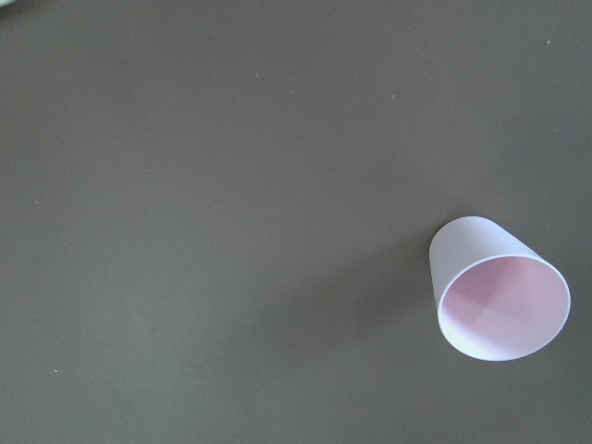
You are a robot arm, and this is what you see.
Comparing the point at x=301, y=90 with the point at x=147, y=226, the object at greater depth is the point at x=147, y=226.
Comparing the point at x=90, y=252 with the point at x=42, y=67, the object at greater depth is the point at x=90, y=252.
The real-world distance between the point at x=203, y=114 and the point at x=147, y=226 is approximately 10.7 cm.
